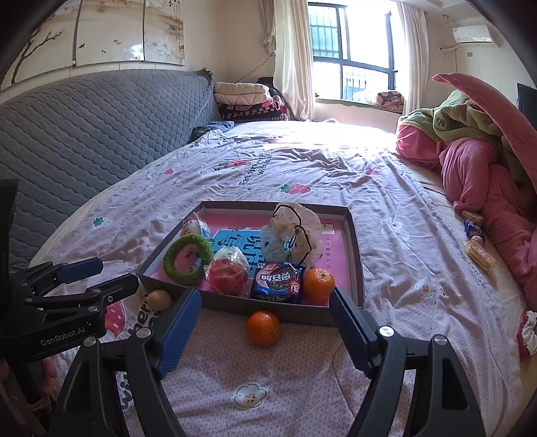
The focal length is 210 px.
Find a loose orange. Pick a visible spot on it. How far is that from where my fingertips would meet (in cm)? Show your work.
Where the fingertips would meet: at (268, 292), depth ≈ 12.9 cm
Loose orange: at (263, 327), depth ≈ 19.3 cm
Ahead = object depth - fingertip depth = 19.3 - 12.9 = 6.4 cm
Right of the fingertips ≈ -0.4 cm
Down from the fingertips ≈ 5.6 cm
Total distance = √(ahead² + right² + down²) = √(6.4² + (-0.4)² + 5.6²) = 8.5 cm
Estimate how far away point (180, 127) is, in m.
1.124
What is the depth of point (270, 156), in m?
0.696
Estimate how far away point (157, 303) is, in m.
0.231
